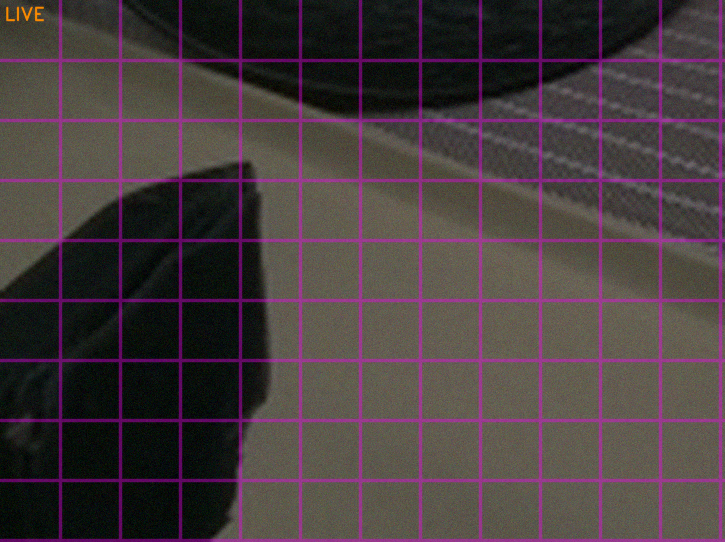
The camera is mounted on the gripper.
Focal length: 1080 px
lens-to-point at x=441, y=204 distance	0.252 metres.
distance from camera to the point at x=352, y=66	0.299 metres.
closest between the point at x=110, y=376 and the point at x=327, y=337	The point at x=110, y=376.
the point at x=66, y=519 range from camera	0.070 metres.
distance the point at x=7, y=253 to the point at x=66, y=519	0.219 metres.
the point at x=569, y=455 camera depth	0.196 metres.
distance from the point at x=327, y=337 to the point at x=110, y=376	0.161 metres.
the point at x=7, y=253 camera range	0.279 metres.
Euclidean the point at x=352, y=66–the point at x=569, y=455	0.142 metres.
